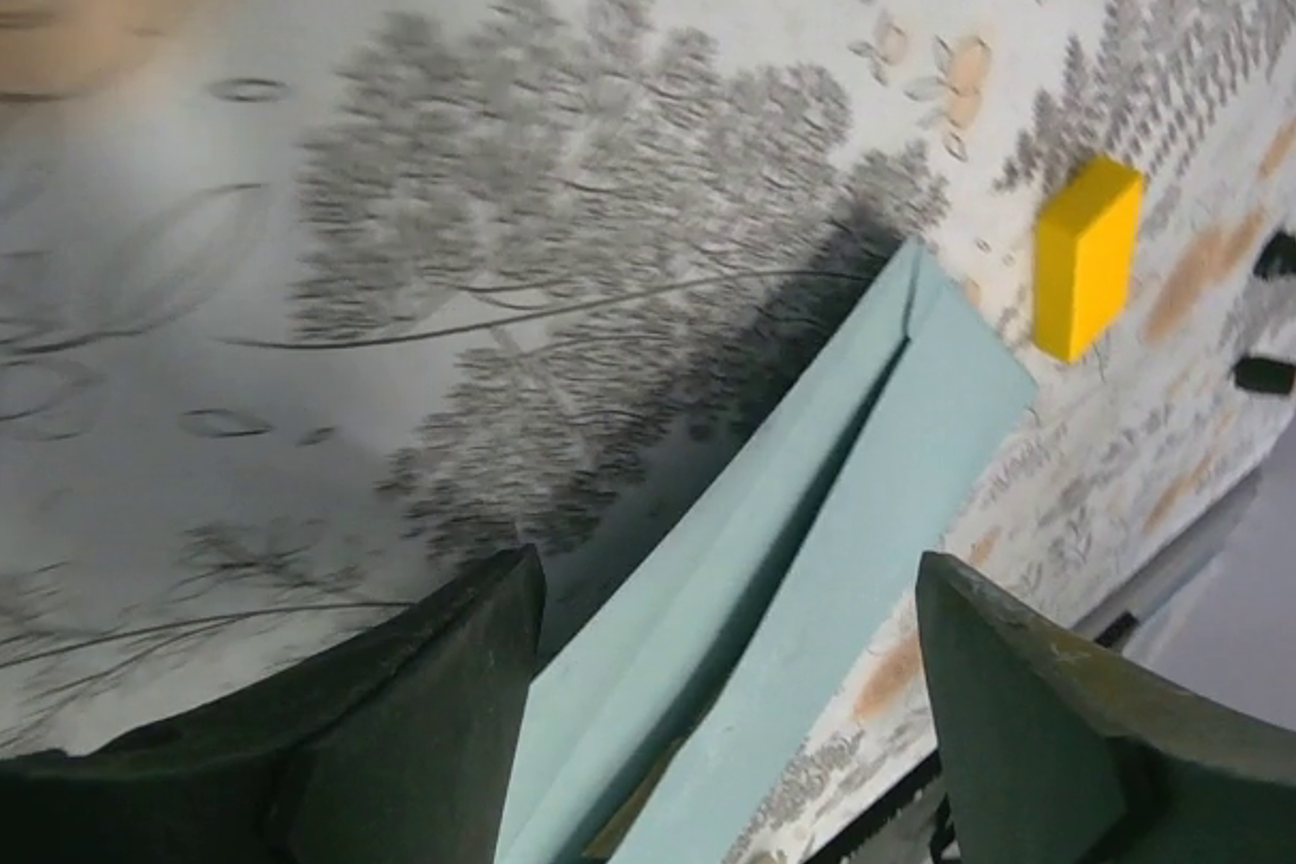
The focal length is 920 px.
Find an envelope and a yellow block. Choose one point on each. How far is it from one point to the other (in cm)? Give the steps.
Envelope: pixel (728, 636), depth ≈ 21.9 cm
Yellow block: pixel (1087, 225), depth ≈ 20.9 cm
Difference across the image ≈ 12.6 cm
Depth difference = 21.9 - 20.9 = 1.0 cm
Straight-line distance = √(difference across the image² + depth difference²) = √(12.6² + 1.0²) = 12.6 cm
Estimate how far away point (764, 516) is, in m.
0.20
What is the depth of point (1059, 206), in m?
0.21
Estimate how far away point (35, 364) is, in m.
0.09
